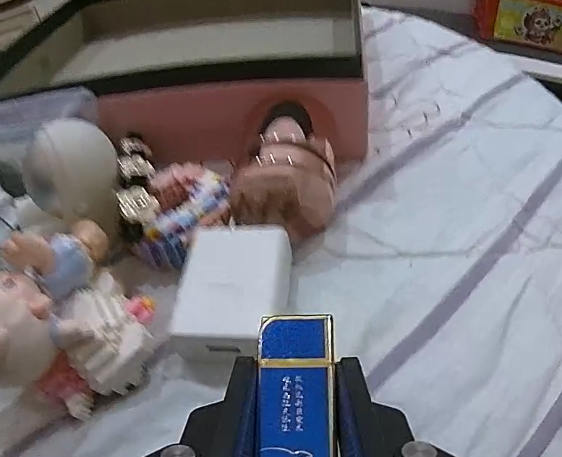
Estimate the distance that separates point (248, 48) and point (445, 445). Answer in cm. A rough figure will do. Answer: 31
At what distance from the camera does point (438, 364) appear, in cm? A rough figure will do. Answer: 15
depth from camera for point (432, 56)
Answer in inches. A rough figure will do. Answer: 12
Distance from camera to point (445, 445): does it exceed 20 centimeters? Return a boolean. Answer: false
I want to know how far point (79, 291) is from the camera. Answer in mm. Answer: 158
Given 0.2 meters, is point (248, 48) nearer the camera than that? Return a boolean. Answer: false
